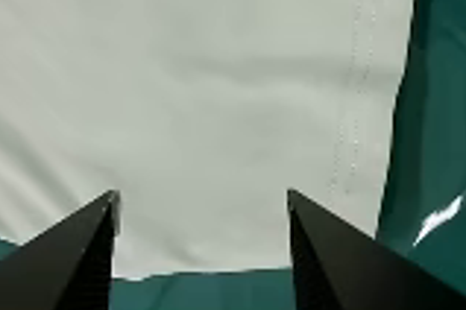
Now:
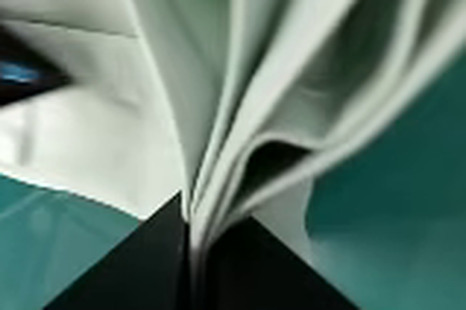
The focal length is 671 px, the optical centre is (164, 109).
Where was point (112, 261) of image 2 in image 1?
on the gripper
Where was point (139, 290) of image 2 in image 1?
on the gripper
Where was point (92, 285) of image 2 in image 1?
on the gripper
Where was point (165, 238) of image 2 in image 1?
on the gripper
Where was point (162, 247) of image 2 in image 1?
on the gripper
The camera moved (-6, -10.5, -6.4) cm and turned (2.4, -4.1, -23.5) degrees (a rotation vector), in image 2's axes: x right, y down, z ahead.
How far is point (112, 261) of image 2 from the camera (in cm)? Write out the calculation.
Match in image 1: it moves with the camera, so can't triangulate
Estimated depth ≈ 12.6 cm
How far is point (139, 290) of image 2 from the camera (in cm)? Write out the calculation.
Match in image 1: it moves with the camera, so can't triangulate
Estimated depth ≈ 11.2 cm
